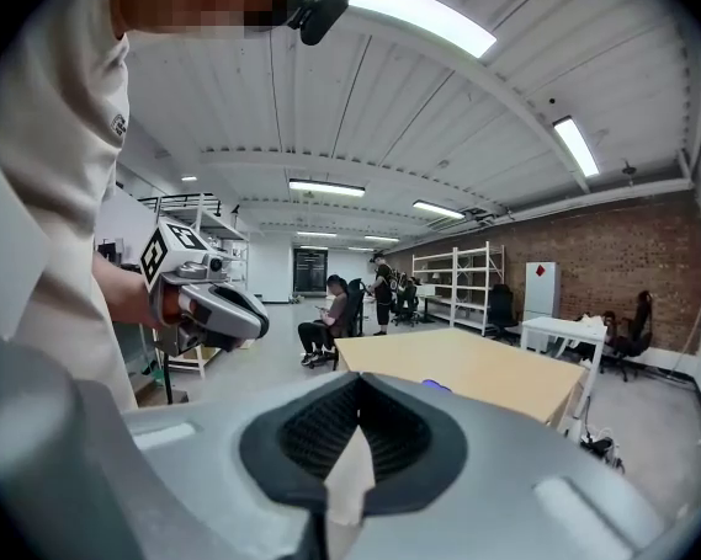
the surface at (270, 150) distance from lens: 7.5ft
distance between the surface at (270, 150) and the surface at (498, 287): 15.8ft
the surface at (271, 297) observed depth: 18.6ft
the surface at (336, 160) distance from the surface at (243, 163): 4.6ft
